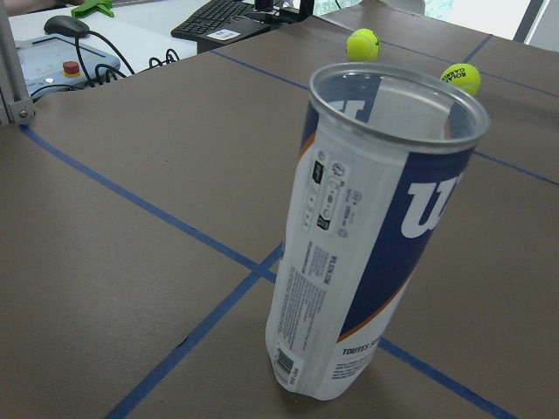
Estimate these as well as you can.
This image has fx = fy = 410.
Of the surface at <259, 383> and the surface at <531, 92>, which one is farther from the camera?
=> The surface at <531, 92>.
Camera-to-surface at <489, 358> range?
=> About 32.8 cm.
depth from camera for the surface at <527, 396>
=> About 30.6 cm.
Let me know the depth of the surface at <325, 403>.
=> About 28.3 cm.
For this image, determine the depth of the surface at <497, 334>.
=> About 34.7 cm.
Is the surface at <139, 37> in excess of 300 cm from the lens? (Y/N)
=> N.
